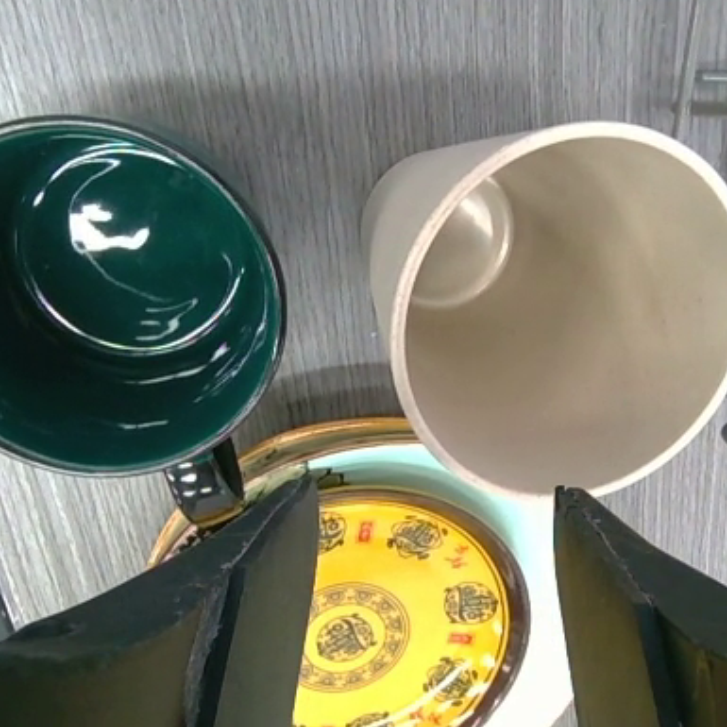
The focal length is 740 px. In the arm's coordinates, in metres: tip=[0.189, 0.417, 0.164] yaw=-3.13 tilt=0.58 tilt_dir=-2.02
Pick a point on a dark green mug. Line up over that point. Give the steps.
Dark green mug: at (87, 297)
Spot straight below the gripper: (333, 324)
Error right in the picture: about -0.083 m
Error up in the picture: about 0.017 m
Picture right, in the arm's axes = (cos(yaw), sin(yaw)) = (cos(-3.13), sin(-3.13)) = (-1.000, -0.012)
Picture up, in the arm's axes = (-sin(yaw), cos(yaw)) = (0.012, -1.000)
Move = error right * picture right + error up * picture up = -0.083 * (-1.000, -0.012) + 0.017 * (0.012, -1.000) = (0.083, -0.016) m
New position = tip + move = (0.189, 0.417) + (0.083, -0.016) = (0.272, 0.401) m
Distance to move = sqrt(0.083^2 + (-0.016)^2) = 0.085 m
Lined up before moving (within 0.02 m)? 0.085 >= 0.02, so no
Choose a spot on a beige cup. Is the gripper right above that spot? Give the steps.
Beige cup: at (565, 269)
Spot straight below the gripper: (333, 324)
Error right in the picture: about 0.073 m
Error up in the picture: about 0.026 m
Picture right, in the arm's axes = (cos(yaw), sin(yaw)) = (cos(-3.13), sin(-3.13)) = (-1.000, -0.012)
Picture up, in the arm's axes = (-sin(yaw), cos(yaw)) = (0.012, -1.000)
Move = error right * picture right + error up * picture up = 0.073 * (-1.000, -0.012) + 0.026 * (0.012, -1.000) = (-0.073, -0.027) m
New position = tip + move = (0.189, 0.417) + (-0.073, -0.027) = (0.116, 0.390) m
Distance to move = sqrt((-0.073)^2 + (-0.027)^2) = 0.078 m
Lined up (within 0.02 m)? 0.078 >= 0.02, so no
